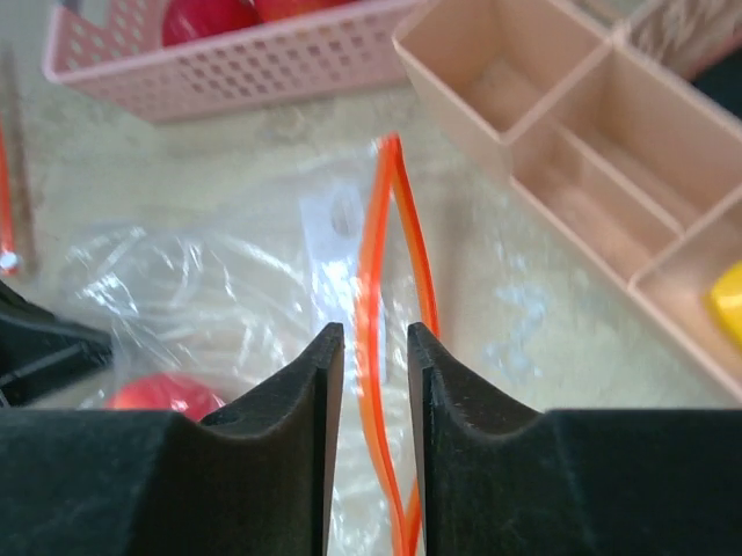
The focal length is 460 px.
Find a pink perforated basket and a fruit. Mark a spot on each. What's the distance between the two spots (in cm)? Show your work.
Pink perforated basket: pixel (322, 52), depth ≈ 28.6 cm
Fruit: pixel (191, 20), depth ≈ 30.6 cm
Gap across the image ≈ 9.7 cm
Depth gap = 30.6 - 28.6 = 2.0 cm
Straight-line distance = √(gap across the image² + depth gap²) = √(9.7² + 2.0²) = 9.9 cm
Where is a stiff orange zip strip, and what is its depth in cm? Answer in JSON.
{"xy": [392, 178], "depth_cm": 25.3}
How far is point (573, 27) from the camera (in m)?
0.205
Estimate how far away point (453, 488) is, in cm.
6.1
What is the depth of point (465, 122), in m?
0.227
